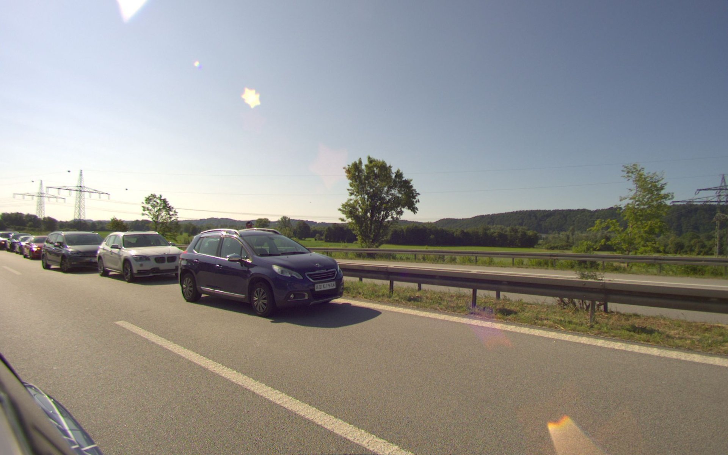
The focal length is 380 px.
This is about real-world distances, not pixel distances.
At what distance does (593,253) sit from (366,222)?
16735 mm

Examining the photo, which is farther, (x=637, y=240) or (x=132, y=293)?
(x=637, y=240)

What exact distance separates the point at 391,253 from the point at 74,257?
1653cm

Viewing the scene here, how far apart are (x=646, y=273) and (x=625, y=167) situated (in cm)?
711

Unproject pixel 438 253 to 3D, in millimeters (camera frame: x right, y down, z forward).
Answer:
(4707, 1561, 22369)

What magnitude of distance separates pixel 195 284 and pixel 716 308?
855 centimetres

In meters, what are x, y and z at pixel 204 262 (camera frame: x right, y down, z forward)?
(-3.11, 0.72, 7.63)

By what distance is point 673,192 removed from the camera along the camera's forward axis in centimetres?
1885

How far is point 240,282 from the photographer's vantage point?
22.6 ft

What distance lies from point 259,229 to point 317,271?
8.05 ft

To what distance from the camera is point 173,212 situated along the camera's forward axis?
6641 cm

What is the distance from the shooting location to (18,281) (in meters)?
12.7

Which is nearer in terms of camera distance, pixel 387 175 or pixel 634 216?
pixel 634 216

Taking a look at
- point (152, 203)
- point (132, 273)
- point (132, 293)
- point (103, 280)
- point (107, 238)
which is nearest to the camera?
point (132, 293)

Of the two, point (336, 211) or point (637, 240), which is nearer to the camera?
point (637, 240)

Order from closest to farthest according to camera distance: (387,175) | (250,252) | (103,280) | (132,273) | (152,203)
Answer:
1. (250,252)
2. (132,273)
3. (103,280)
4. (387,175)
5. (152,203)

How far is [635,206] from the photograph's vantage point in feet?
64.8

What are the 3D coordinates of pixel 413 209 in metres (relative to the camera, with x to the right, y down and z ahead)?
(4.49, -1.34, 30.90)

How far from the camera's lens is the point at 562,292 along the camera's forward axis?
584cm

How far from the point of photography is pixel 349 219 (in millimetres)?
32158

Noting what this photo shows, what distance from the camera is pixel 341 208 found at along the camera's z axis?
31628mm

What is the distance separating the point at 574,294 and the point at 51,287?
13242 mm

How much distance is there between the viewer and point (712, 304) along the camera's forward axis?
186 inches
